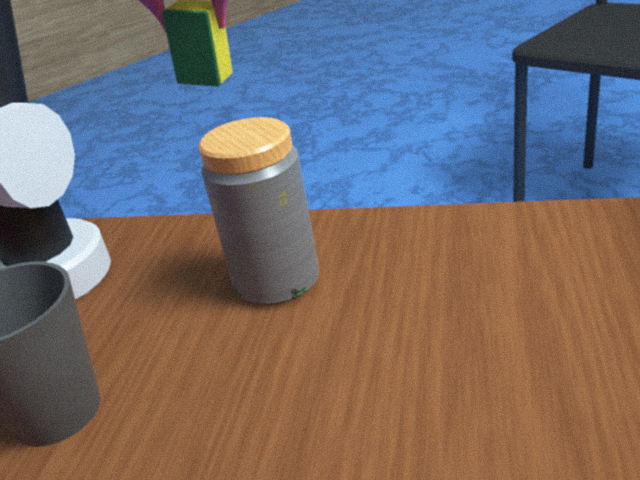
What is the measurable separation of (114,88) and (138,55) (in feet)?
1.534

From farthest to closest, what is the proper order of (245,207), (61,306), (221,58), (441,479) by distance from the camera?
(221,58)
(245,207)
(61,306)
(441,479)

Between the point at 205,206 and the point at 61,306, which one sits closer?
the point at 61,306

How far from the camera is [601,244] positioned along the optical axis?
0.480 metres

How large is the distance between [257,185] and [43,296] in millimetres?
154

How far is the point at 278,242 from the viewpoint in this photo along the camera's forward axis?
0.445m

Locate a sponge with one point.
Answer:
[197,43]

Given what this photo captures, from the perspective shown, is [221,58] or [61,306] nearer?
[61,306]

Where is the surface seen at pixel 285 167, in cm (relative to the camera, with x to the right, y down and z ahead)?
(-2.3, -4.8, 42.7)

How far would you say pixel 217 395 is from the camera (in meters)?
0.407

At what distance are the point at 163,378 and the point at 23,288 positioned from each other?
106mm

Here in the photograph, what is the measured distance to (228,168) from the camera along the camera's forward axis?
0.416 m

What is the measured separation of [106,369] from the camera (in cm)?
44.5

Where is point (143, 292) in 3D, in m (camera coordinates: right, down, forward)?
(-0.143, 0.043, 0.518)

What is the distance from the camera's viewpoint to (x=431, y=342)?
0.419 meters

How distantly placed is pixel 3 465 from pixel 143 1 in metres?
0.522

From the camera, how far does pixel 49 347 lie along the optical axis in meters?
0.358

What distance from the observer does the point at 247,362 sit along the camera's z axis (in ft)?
1.408

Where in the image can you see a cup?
(43, 356)
